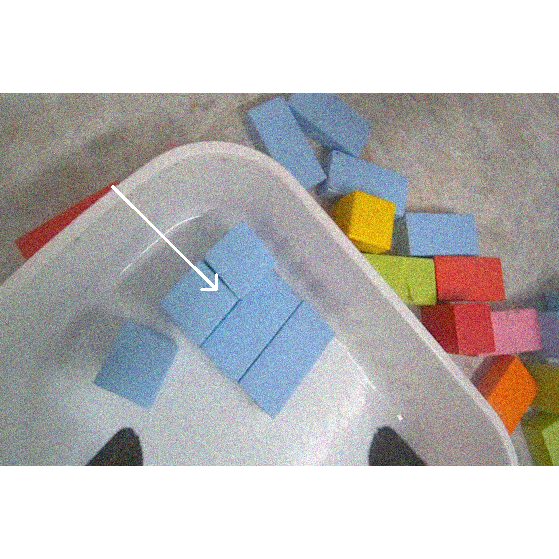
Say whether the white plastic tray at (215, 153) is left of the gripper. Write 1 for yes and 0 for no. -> 1
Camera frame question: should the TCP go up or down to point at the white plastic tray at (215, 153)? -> up
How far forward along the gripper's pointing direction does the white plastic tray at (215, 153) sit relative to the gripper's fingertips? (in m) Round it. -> ~0.10 m
